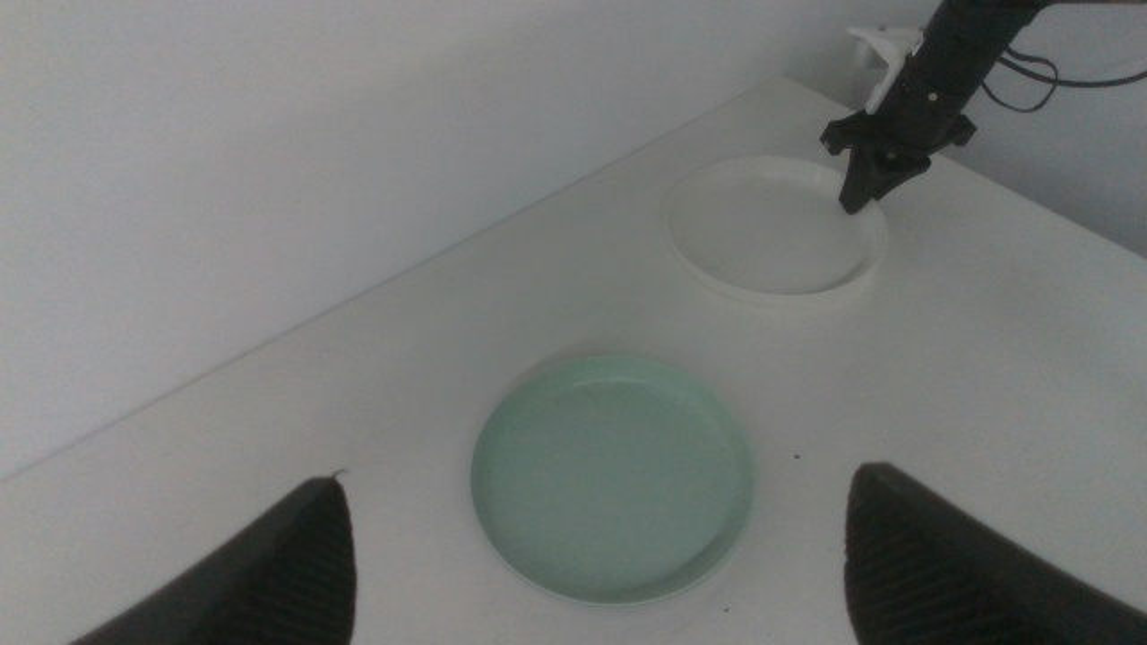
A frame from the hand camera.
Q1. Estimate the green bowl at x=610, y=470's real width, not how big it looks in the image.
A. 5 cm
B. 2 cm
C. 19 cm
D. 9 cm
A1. C

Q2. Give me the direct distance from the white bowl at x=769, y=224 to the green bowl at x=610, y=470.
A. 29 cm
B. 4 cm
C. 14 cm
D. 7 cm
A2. A

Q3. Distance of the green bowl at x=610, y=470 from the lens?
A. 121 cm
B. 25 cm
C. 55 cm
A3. C

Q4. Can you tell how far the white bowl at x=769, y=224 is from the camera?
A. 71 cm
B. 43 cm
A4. A

